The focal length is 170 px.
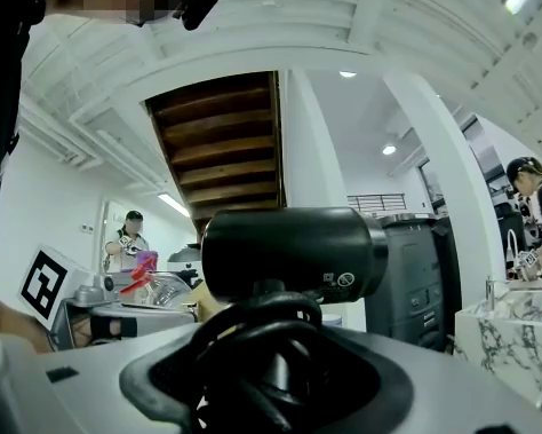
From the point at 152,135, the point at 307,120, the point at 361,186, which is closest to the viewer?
the point at 307,120

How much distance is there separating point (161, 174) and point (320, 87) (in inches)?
154.62

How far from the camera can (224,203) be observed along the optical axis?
2306 mm

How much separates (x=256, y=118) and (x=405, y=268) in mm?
1741

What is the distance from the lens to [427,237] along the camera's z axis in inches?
33.70

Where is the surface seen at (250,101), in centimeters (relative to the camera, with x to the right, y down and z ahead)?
(-18.6, -113.3, 155.1)

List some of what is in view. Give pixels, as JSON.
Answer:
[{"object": "black hair dryer", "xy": [288, 252]}]

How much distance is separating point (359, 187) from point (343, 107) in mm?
3407

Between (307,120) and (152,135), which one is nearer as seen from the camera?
(307,120)

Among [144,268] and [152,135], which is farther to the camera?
[152,135]

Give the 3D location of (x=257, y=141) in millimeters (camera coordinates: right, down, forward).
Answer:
(-137, -813, 1804)

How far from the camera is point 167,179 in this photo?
254.9 centimetres

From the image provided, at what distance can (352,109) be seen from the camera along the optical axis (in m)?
4.193

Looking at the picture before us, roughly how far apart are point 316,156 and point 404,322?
3.475ft

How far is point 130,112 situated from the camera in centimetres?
129.4

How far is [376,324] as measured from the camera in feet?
2.520

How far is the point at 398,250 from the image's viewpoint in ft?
2.680

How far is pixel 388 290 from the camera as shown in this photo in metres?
0.775
